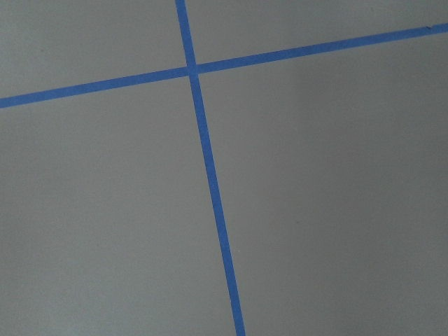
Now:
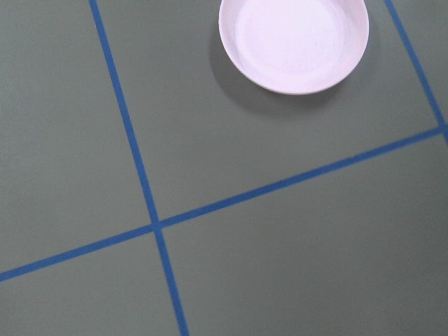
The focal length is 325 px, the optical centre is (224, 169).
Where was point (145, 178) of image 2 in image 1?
[184, 12]
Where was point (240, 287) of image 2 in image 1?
[276, 151]
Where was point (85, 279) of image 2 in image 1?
[105, 117]
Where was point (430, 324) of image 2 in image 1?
out of view
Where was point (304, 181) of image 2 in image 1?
[368, 46]
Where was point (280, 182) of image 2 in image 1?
[340, 42]
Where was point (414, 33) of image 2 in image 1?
out of view
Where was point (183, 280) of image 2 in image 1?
[215, 135]
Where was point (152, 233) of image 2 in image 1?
[187, 77]
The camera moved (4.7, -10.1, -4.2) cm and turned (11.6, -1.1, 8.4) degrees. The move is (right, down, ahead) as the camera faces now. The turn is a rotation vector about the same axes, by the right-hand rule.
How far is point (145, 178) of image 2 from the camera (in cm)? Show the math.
Match in image 1: (184, 12)
Lens distortion: small
Corrected for the turn = (184, 12) rotated by (-11.6, 1.1, -8.4) degrees = (177, 93)
Shift in y = 93 - 178 = -85 px
Pixels from centre = 93 - 169 = -76 px
Depth = (focal length * move down - pixels from centre * move ahead) / shift = (325 * (-10.1) - (-76) * (-4.2)) / (-85) = (-3282.5 - 319.2) / (-85) = -3601.7 / (-85) = 42.4 cm
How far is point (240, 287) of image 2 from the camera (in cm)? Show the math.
Match in image 1: (276, 151)
Lens distortion: small
Corrected for the turn = (276, 151) rotated by (-11.6, 1.1, -8.4) degrees = (284, 209)
Shift in y = 209 - 287 = -78 px
Pixels from centre = 209 - 169 = 40 px
Depth = (focal length * move down - pixels from centre * move ahead) / shift = (325 * (-10.1) - 40 * (-4.2)) / (-78) = (-3282.5 - (-168)) / (-78) = -3114.5 / (-78) = 39.9 cm
